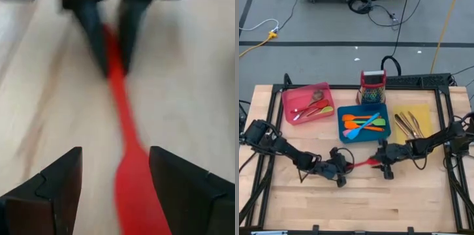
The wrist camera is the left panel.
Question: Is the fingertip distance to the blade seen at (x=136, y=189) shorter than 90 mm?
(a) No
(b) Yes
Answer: b

